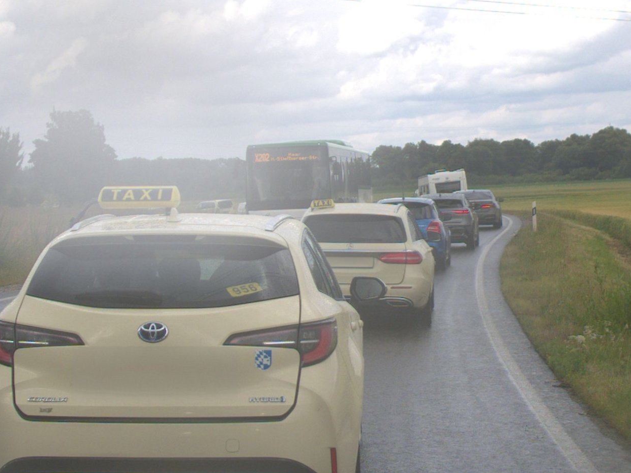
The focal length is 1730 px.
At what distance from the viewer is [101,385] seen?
716 cm

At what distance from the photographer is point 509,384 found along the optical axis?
14343 millimetres

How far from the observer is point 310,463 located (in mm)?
7153

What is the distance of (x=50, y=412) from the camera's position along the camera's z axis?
713 centimetres

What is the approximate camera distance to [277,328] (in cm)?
725

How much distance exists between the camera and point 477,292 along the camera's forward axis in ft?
89.2

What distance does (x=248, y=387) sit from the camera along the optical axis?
7.17 metres

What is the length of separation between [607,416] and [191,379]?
5684mm

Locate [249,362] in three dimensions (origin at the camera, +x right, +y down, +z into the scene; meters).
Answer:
(-0.27, 0.52, 7.15)

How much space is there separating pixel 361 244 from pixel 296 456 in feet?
41.2

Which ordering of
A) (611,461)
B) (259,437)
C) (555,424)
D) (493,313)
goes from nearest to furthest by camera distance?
(259,437) < (611,461) < (555,424) < (493,313)

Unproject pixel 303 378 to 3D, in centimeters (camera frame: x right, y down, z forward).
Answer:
(-5, 59, 722)

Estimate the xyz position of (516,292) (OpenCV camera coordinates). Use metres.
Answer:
(3.20, 0.88, 27.66)

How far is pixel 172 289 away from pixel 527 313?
15.2 meters

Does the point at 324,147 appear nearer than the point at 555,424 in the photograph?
No

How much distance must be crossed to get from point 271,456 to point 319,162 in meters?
44.0

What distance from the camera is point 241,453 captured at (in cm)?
711

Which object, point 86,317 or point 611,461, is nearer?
point 86,317

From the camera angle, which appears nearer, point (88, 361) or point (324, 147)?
point (88, 361)

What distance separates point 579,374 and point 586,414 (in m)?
2.13

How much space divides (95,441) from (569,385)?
25.2 feet

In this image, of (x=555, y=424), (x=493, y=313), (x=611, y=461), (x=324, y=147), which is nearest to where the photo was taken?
(x=611, y=461)

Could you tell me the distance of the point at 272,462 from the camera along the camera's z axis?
710 centimetres
